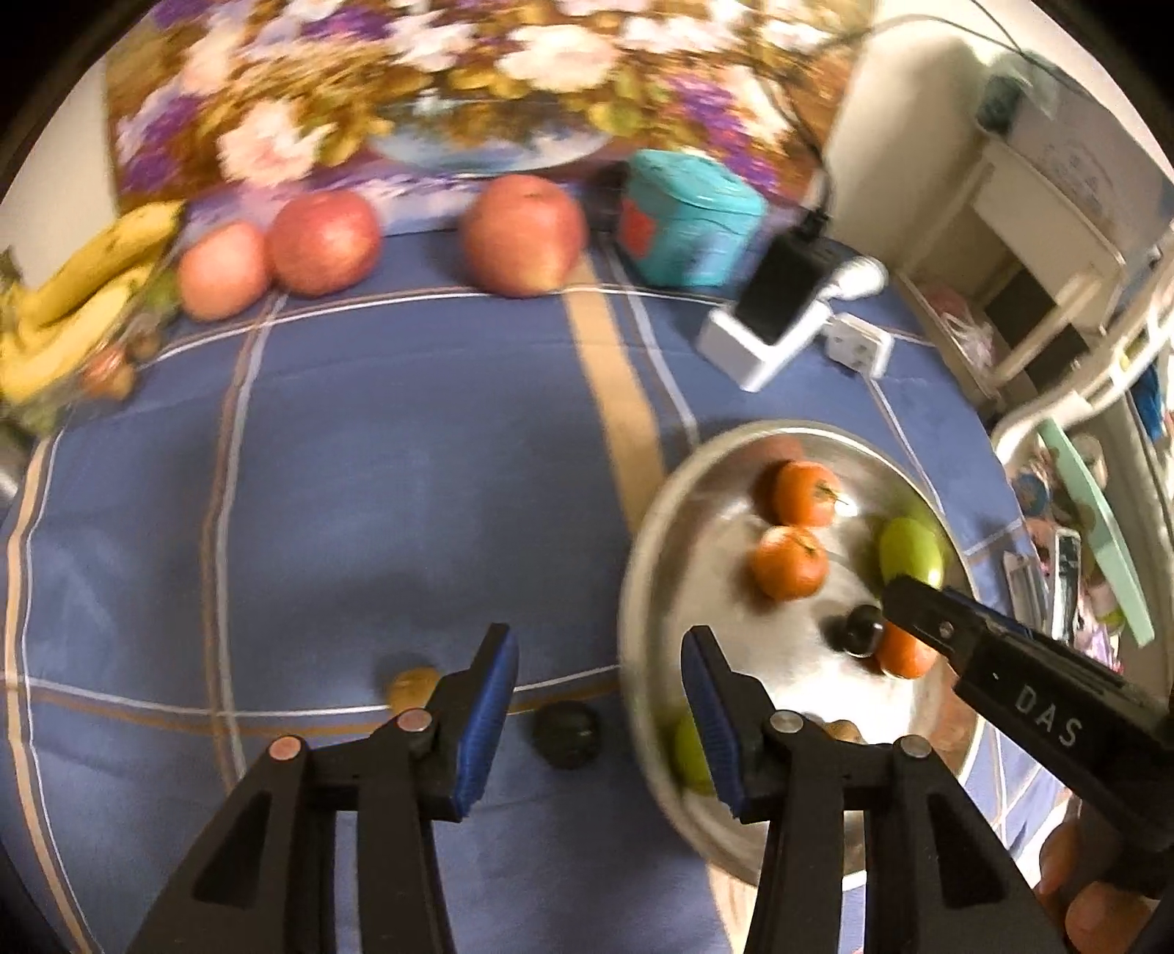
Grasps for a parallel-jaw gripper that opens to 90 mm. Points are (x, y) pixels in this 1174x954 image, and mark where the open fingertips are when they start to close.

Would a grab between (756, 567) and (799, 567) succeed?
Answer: No

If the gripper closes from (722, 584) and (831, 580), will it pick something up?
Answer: Yes

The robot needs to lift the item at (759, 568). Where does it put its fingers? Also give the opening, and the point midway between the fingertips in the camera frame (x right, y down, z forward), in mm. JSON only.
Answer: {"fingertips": [[752, 519], [804, 623]], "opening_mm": 58, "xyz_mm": [90, 27, 206]}

